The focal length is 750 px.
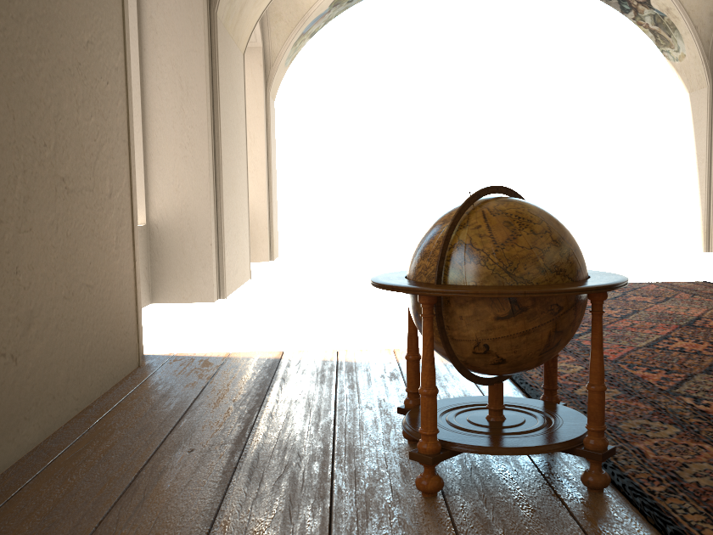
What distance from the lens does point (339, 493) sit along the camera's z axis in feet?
11.6

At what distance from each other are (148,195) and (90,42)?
213 inches

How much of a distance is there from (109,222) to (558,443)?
3.86 meters

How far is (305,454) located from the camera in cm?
411

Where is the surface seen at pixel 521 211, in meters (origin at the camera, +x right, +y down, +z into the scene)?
(0.78, -0.26, 3.58)

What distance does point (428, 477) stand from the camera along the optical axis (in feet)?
11.4

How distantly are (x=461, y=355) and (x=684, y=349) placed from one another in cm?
393

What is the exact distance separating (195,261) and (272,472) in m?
7.31

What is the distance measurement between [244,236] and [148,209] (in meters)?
3.11

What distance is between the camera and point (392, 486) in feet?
12.0

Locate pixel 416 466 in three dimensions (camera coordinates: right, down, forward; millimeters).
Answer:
(311, 1035, 3904)

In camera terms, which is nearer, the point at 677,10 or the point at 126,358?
the point at 126,358

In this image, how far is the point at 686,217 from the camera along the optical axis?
20.4m

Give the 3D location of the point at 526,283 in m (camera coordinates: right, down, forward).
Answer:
(0.77, 0.07, 3.40)

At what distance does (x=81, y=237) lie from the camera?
5.17 meters

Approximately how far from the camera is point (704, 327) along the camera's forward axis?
25.7 ft

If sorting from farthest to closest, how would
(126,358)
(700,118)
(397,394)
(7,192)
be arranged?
1. (700,118)
2. (126,358)
3. (397,394)
4. (7,192)

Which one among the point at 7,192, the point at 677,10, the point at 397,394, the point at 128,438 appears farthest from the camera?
the point at 677,10

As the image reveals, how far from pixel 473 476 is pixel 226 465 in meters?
1.29

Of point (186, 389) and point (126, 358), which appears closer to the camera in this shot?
point (186, 389)

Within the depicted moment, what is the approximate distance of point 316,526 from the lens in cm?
318

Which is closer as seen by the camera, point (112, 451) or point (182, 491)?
point (182, 491)

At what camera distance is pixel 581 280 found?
11.7 feet
